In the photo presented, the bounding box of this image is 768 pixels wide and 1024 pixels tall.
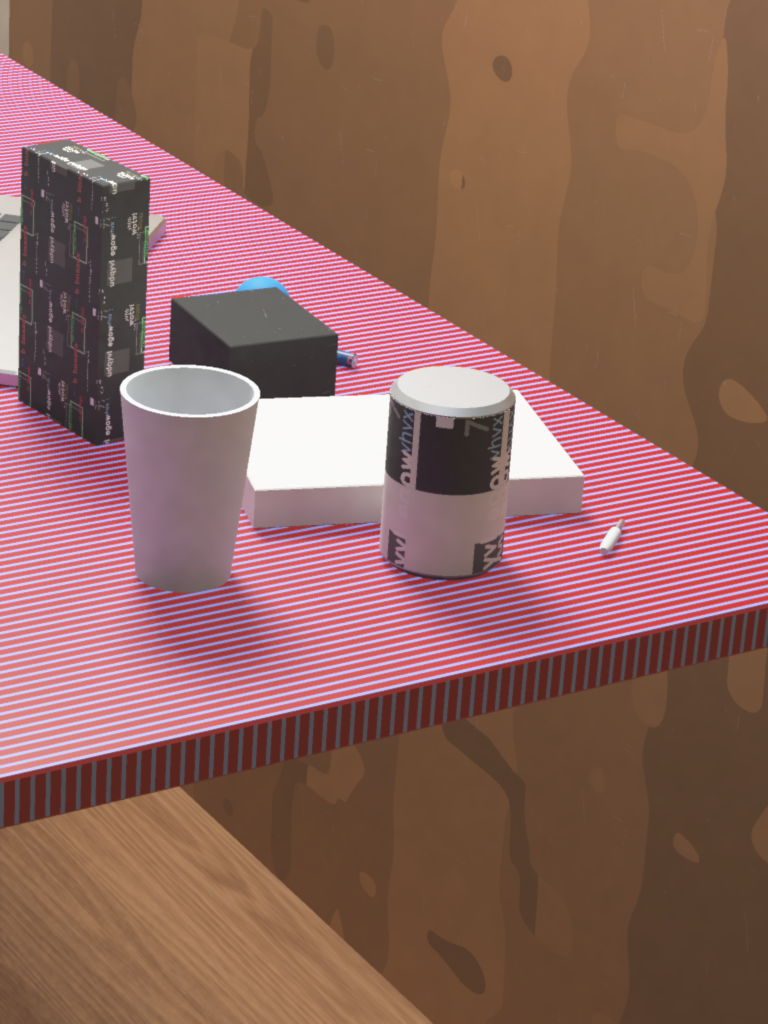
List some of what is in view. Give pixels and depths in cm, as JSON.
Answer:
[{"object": "cup", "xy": [186, 471], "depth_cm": 170.4}, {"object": "box", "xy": [81, 286], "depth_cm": 190.6}]

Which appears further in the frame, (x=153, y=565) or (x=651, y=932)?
(x=651, y=932)

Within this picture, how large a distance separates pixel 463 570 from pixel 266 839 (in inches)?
59.05

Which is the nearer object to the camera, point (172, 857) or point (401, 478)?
point (401, 478)

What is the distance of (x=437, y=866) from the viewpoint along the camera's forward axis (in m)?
2.93

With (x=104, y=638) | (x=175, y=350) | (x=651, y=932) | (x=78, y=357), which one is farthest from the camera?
(x=651, y=932)

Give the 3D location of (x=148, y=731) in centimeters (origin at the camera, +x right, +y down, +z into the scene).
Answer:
(-12.4, 11.5, 158.7)

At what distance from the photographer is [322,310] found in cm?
219.3

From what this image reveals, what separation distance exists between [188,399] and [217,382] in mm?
21

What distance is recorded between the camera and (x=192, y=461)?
5.581 feet

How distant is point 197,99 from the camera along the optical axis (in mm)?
3092

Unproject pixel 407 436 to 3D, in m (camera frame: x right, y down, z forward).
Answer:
(0.014, -0.044, 1.751)

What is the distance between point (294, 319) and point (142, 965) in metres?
1.19

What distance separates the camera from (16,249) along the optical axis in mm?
2236

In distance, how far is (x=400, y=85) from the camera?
9.041ft

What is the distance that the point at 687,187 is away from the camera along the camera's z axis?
95.05 inches

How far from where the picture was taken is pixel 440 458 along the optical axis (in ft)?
5.73

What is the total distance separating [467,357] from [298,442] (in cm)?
26.5
